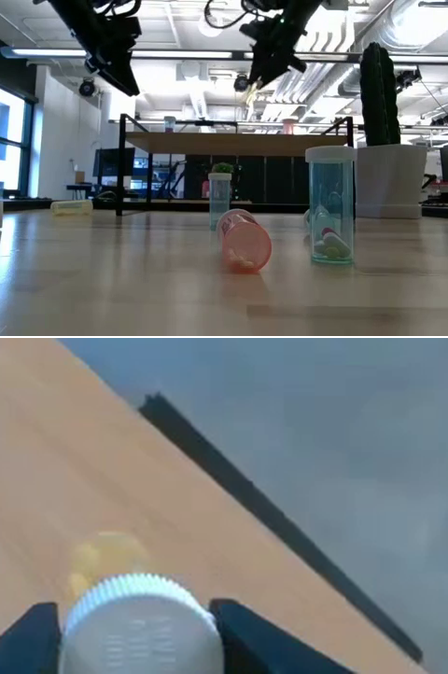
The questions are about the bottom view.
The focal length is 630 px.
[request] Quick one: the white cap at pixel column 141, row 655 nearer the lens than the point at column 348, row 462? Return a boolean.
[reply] True
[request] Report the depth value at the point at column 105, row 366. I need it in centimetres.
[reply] Its depth is about 139.2 cm.
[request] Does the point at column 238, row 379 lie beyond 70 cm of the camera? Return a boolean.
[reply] True
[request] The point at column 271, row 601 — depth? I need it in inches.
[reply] Approximately 9.8 in.
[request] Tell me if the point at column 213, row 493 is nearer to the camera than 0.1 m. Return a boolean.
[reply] False
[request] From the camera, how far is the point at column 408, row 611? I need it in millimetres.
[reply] 1299 mm.
